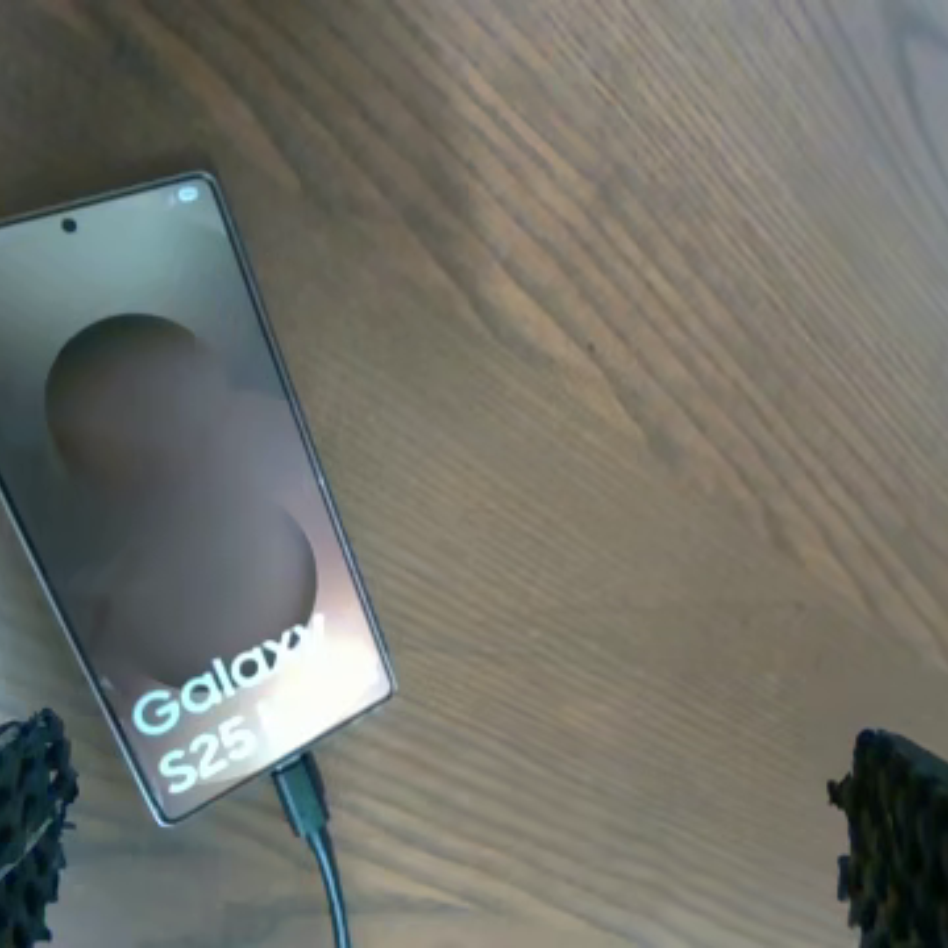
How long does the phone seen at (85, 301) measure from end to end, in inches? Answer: I'd say 6.3in.
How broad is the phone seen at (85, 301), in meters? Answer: About 0.078m across.
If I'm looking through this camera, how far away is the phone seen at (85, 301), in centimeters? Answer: It's 21.0cm away.
